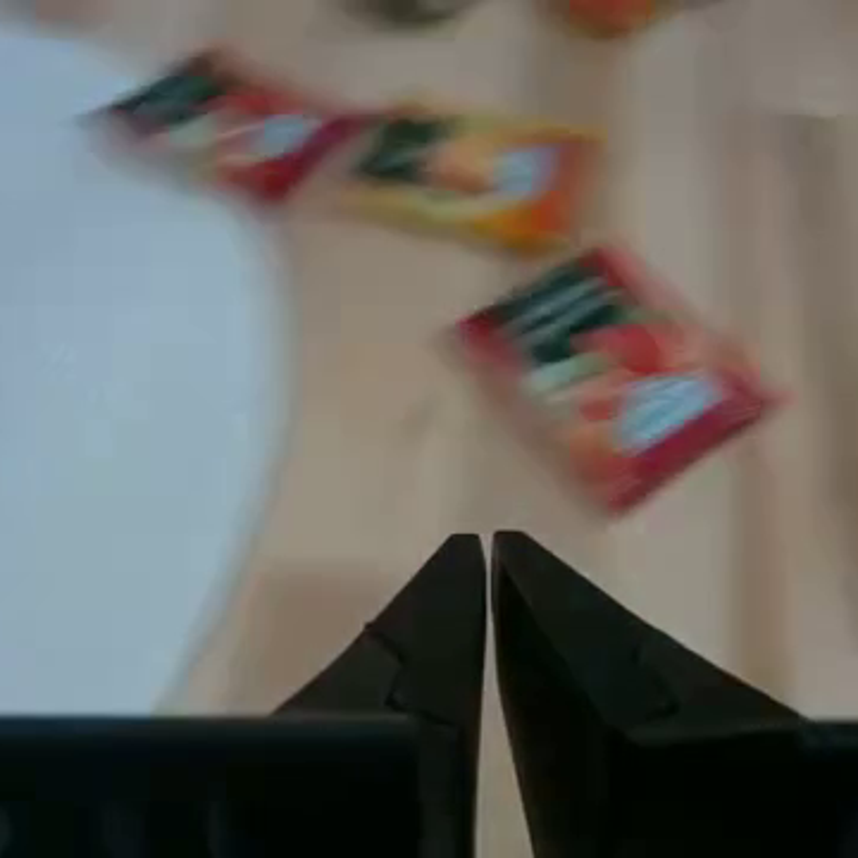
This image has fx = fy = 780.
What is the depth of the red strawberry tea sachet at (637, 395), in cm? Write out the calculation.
Actual size ≈ 7.7 cm
Opposite edges: (532, 282), (696, 458)
Apparent size = √((696 − 532)² + (458 − 282)²) = 241 px
Depth = focal length × actual size / apparent size = 780 × 7.7 / 241 = 24.9 cm
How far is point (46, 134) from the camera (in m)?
0.277
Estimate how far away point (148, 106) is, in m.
0.283
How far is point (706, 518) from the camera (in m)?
0.216
